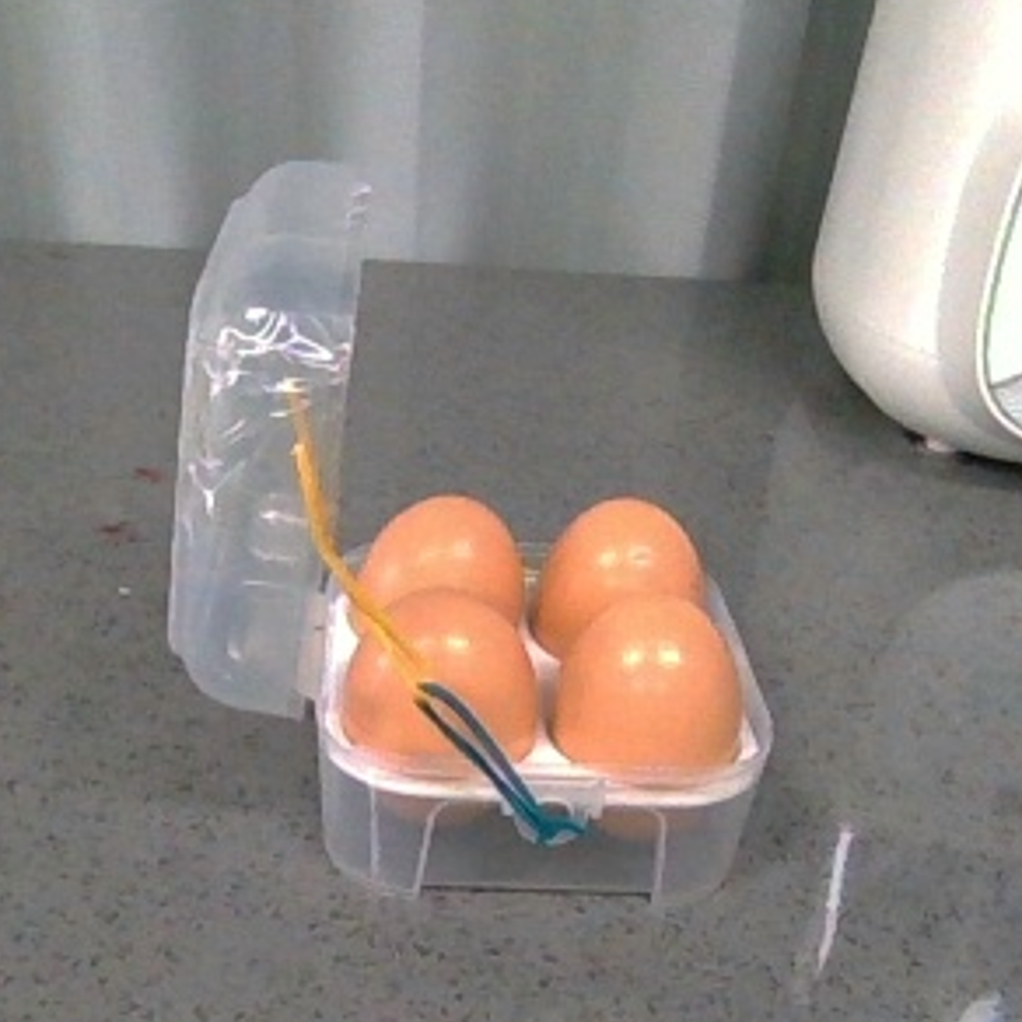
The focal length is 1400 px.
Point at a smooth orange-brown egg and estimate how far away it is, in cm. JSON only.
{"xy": [449, 540], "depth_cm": 32.4}
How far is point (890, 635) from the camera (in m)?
0.42
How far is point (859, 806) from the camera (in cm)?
34.2
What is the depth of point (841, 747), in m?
0.36
